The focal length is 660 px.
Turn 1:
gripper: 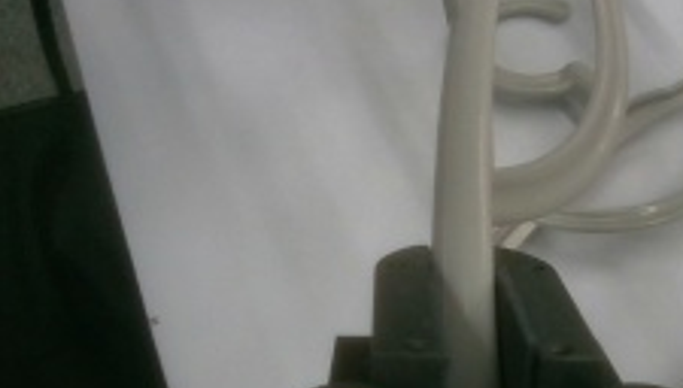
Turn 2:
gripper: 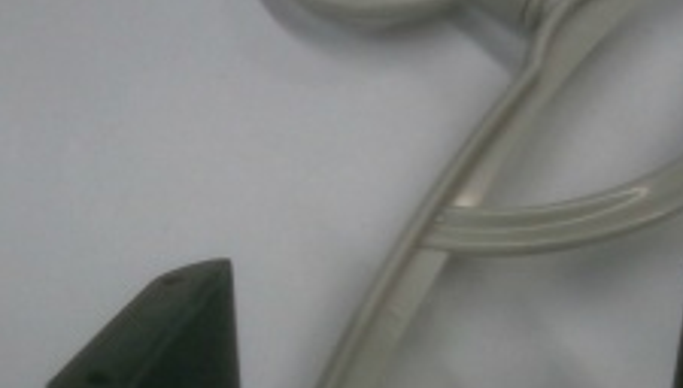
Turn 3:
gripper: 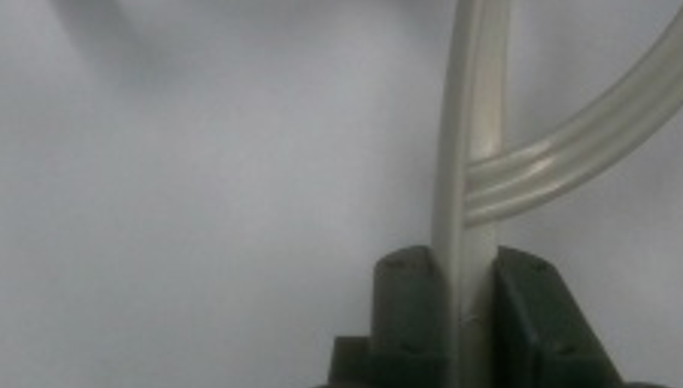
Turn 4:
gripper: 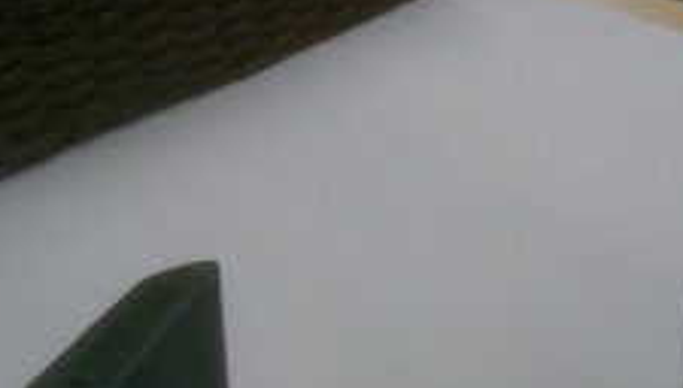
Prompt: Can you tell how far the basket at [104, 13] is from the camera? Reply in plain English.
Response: The basket at [104, 13] is at a depth of 0.356 m.

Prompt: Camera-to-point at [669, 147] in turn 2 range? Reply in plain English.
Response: The distance from the camera to the point at [669, 147] in turn 2 is 0.144 m.

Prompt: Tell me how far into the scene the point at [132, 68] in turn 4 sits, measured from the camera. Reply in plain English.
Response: The distance from the camera to the point at [132, 68] in turn 4 is 0.375 m.

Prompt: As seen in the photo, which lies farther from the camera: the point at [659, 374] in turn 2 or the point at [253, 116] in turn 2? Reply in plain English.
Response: For the point at [659, 374] in turn 2 versus the point at [253, 116] in turn 2, the deeper object is the point at [253, 116] in turn 2.

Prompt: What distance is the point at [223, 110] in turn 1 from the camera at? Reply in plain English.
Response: The camera is separated from the point at [223, 110] in turn 1 by 0.293 m.

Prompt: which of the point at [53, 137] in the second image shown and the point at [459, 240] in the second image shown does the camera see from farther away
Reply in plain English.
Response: Measured from the camera, the farther of the point at [53, 137] in the second image shown and the point at [459, 240] in the second image shown is the point at [53, 137] in the second image shown.

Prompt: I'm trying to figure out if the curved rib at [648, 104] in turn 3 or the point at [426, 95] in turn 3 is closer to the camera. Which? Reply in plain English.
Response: Comparing how far the curved rib at [648, 104] in turn 3 and the point at [426, 95] in turn 3 are from the camera, the nearer is the curved rib at [648, 104] in turn 3.

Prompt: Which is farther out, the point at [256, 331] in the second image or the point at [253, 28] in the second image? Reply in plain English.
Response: From the camera's viewpoint, the farther of the point at [256, 331] in the second image and the point at [253, 28] in the second image is the point at [253, 28] in the second image.

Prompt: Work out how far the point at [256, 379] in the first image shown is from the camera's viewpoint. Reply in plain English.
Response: The point at [256, 379] in the first image shown lies at roughly 0.233 m from the camera.

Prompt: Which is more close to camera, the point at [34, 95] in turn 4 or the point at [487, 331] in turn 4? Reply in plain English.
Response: For the point at [34, 95] in turn 4 versus the point at [487, 331] in turn 4, closer to the camera is the point at [487, 331] in turn 4.

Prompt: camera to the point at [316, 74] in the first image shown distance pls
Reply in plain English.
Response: The z-distance from the camera to the point at [316, 74] in the first image shown is 0.298 m.

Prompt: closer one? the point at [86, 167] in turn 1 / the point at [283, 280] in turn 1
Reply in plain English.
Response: Comparing how far the point at [86, 167] in turn 1 and the point at [283, 280] in turn 1 are from the camera, the nearer is the point at [283, 280] in turn 1.

